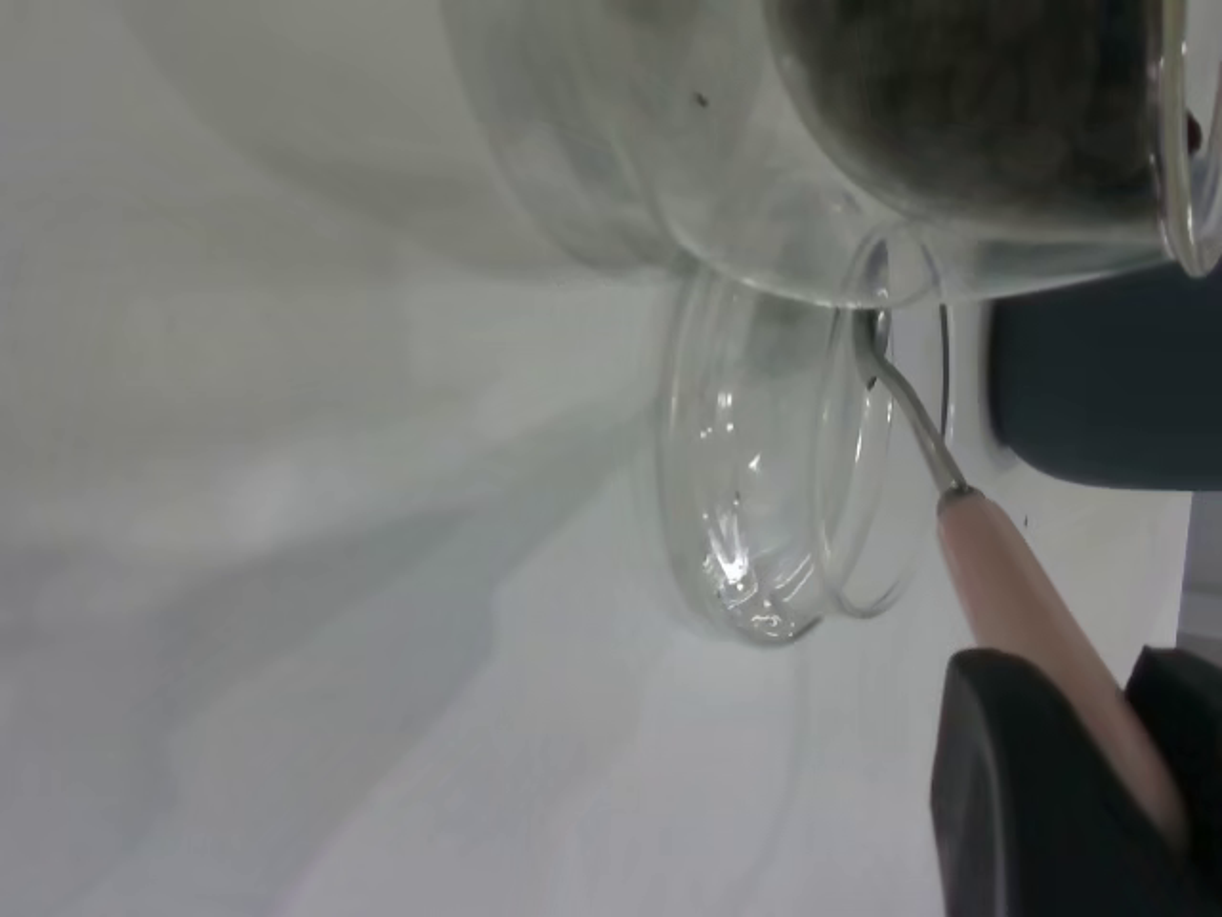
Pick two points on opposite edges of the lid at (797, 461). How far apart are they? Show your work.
Actual size: about 7.5 cm
Endpoints: (797, 302), (797, 637)
Apparent size = 637 - 302 = 335 px
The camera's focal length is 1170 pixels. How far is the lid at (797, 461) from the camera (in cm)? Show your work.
Depth = focal length * actual size / apparent size = 1170 * 7.5 / 335 = 26.2 cm
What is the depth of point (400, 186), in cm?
14.4
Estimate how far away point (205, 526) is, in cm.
12.5
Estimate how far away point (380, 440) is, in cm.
14.6
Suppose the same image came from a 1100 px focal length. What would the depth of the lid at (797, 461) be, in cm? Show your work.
Depth = focal length * actual size / apparent size = 1100 * 7.5 / 335 = 24.6 cm
